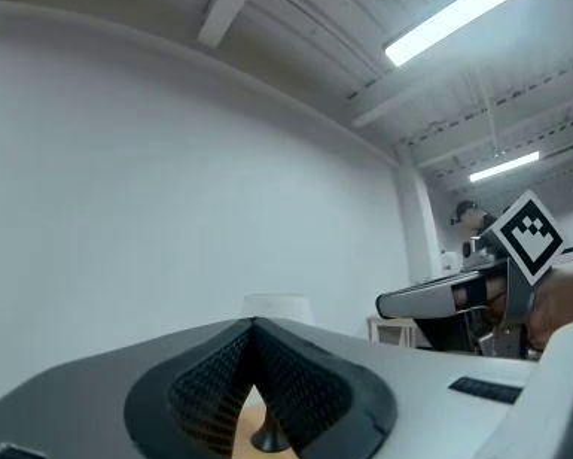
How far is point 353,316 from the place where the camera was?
1.748 metres

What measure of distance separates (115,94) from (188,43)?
54.7cm

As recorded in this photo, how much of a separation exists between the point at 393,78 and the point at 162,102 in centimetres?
183.5

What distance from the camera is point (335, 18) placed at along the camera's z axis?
1.149 meters

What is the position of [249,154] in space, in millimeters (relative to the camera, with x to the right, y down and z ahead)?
(-226, -467, 1323)

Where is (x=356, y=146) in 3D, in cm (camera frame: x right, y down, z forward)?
(73.2, -82.8, 217.8)

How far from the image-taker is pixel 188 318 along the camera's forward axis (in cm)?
97.6

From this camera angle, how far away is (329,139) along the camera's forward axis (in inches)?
74.77

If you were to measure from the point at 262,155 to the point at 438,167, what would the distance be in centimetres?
354.8

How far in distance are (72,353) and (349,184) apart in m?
2.155

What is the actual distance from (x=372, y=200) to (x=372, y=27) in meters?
1.518

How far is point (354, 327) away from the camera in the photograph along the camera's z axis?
1747mm

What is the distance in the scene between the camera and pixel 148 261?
0.895 metres

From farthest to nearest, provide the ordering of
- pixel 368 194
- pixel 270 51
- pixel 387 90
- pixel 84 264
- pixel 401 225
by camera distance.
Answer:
1. pixel 401 225
2. pixel 368 194
3. pixel 387 90
4. pixel 270 51
5. pixel 84 264

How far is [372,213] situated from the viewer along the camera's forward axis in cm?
215.5

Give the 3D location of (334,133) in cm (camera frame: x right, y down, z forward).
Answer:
(45.9, -87.9, 196.0)

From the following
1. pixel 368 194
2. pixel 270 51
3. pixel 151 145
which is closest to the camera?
pixel 151 145

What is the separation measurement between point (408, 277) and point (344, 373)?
2.926 m

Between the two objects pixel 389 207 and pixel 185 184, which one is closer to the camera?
pixel 185 184

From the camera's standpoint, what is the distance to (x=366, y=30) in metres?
1.241

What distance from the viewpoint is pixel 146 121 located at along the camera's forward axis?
3.101 feet

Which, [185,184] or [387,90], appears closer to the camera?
[185,184]

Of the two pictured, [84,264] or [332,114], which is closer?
[84,264]
